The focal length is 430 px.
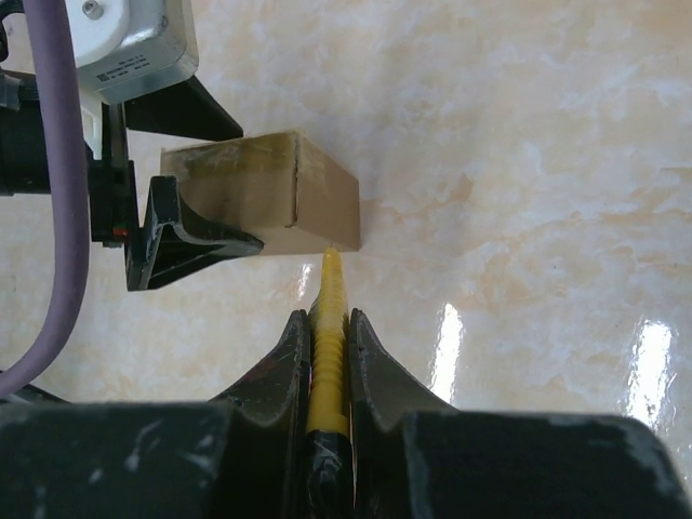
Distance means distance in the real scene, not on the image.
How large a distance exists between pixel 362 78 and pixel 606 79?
0.594 ft

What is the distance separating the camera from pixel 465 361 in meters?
0.30

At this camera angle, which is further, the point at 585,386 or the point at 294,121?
the point at 294,121

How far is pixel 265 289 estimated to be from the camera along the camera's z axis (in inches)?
14.84

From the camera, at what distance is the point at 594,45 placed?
28.9 cm

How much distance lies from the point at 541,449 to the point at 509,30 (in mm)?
354

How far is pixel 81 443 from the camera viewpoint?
3.2 cm

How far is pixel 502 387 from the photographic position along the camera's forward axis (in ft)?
0.96

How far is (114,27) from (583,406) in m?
0.32

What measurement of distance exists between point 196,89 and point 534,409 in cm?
30.3

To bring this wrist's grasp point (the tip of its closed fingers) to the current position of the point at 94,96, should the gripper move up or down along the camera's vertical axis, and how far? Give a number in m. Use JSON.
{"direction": "up", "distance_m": 0.088}

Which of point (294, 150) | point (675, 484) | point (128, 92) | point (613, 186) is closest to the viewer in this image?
point (675, 484)

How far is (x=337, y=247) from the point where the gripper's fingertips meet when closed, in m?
0.18

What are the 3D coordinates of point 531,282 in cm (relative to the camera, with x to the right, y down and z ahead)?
(12.8, 1.4, 29.1)

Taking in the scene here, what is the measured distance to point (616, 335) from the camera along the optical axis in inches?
10.54

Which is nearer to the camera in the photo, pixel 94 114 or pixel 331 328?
pixel 331 328

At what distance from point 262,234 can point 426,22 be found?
0.22 metres

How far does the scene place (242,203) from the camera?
26.7 centimetres

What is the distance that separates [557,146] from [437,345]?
0.537 ft

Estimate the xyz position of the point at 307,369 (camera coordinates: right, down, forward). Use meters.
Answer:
(-0.009, 0.024, 0.097)

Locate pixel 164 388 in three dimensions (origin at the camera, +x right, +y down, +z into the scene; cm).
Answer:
(-17.7, 12.3, 41.2)

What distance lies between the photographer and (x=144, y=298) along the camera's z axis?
1.427 feet

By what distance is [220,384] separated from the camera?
1.270 ft

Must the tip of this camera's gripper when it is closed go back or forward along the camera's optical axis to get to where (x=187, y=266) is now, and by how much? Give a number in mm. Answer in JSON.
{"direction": "forward", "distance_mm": 113}

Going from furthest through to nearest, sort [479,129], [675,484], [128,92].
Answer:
[479,129]
[128,92]
[675,484]

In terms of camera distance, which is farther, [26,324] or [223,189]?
[26,324]

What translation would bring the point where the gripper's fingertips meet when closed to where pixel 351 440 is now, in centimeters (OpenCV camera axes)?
(0.5, 1.8, -5.8)
